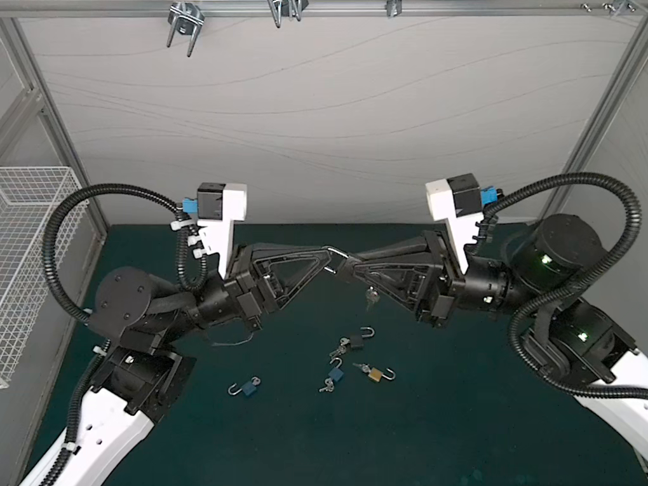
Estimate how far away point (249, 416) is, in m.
0.932
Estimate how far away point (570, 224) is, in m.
0.432
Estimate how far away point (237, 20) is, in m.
0.865
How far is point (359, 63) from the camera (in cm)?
92.0
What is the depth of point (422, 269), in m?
0.462
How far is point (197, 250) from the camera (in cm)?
47.3
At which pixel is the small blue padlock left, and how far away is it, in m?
(234, 389), 0.939 m
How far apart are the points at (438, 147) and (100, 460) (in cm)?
94.8
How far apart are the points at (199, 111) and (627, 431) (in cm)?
93.2
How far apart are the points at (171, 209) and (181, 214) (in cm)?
1.5
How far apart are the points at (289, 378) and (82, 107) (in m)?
0.726
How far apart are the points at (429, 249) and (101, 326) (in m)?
0.325
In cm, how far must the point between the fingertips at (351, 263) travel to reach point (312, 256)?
4.5
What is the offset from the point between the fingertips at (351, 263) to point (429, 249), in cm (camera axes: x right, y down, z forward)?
7.9, -1.4, -1.7
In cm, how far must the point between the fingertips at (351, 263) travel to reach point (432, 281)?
8.5
